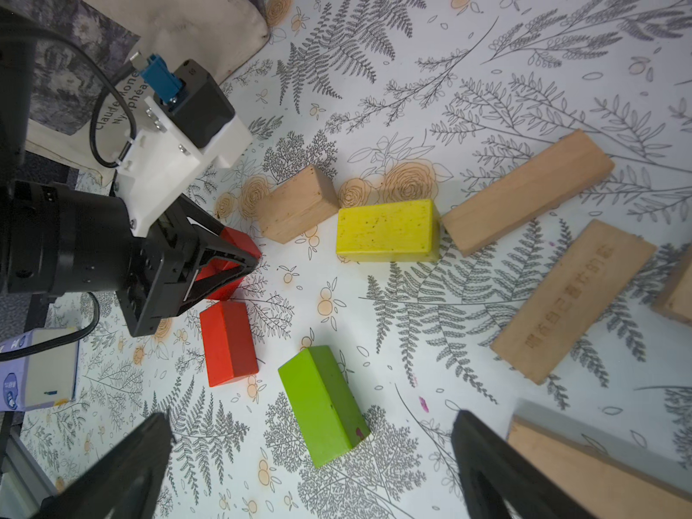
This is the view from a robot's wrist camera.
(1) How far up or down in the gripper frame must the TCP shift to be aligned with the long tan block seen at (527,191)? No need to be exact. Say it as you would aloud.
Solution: Up: five centimetres.
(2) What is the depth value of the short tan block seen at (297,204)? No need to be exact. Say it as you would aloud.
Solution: Twenty-two centimetres.
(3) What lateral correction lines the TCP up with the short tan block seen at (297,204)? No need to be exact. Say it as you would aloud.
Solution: Left: one centimetre.
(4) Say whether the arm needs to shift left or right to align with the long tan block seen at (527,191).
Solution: Right.
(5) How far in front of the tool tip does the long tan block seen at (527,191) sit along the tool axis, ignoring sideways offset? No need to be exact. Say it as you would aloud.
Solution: Nine centimetres.
